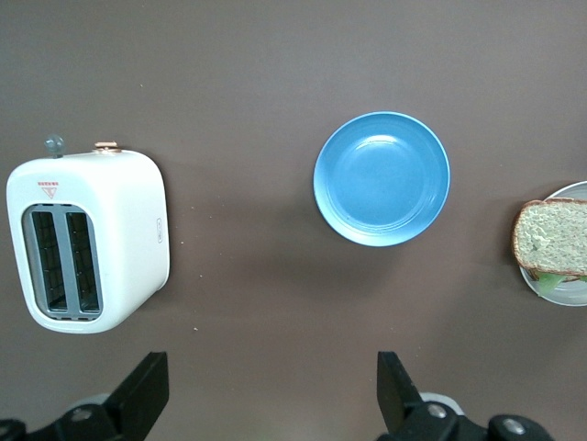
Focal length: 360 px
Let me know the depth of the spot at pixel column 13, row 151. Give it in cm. 56.2 cm.
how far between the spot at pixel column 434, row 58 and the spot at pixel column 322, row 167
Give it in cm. 22.0 cm.
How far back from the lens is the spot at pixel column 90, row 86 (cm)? 53.4 cm.
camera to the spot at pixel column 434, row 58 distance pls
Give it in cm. 50.1 cm.
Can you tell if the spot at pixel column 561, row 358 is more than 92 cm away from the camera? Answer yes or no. No.
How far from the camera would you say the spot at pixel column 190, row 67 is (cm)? 52.0 cm.
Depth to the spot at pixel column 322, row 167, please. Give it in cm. 52.9 cm.
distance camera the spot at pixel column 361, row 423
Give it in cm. 65.6 cm.
